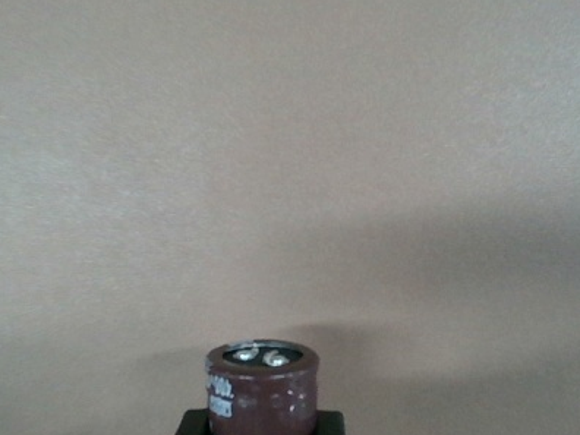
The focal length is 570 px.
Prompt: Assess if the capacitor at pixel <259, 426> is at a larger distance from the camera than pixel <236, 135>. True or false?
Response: False.

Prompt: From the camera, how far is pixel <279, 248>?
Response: Roughly 8.0 inches.

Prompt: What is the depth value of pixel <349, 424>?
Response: Roughly 7.9 inches.

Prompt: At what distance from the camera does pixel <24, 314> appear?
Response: Roughly 8.1 inches.

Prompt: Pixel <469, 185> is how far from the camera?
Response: Roughly 7.9 inches.

